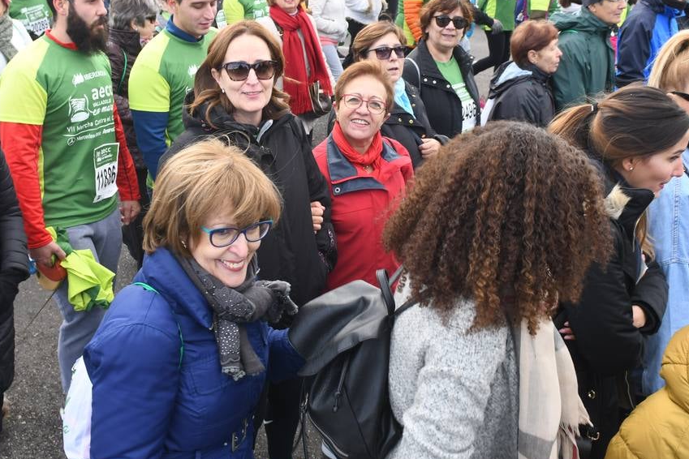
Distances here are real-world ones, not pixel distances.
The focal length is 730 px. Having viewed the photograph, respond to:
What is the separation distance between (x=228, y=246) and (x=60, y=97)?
1645mm

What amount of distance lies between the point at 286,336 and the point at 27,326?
9.65 ft

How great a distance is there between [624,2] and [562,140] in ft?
11.6

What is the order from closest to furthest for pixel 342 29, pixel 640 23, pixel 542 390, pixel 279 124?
pixel 542 390, pixel 279 124, pixel 640 23, pixel 342 29

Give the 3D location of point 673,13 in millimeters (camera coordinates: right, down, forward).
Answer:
(2520, -1660, 5577)

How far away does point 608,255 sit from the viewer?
186 cm

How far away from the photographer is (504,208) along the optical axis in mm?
1568

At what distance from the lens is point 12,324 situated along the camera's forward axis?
282 centimetres

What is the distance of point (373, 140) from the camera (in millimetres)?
3094

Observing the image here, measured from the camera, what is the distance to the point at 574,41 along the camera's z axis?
4647mm

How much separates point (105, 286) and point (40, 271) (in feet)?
0.94

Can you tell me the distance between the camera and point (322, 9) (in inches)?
280

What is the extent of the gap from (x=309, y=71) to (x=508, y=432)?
4107mm

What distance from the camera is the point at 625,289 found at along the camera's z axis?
7.37ft

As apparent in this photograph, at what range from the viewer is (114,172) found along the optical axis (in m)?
3.49

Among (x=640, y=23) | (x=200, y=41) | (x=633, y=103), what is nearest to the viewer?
(x=633, y=103)

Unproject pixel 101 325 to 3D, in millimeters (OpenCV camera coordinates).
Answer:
(-598, 236, 1781)

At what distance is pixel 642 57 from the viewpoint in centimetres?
548

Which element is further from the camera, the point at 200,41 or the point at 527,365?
the point at 200,41

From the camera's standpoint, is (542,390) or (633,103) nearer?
(542,390)

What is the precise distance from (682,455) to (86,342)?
2.53 m

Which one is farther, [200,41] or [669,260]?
[200,41]

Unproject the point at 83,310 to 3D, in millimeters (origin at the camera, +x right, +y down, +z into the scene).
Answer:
(-1160, 357, 3200)
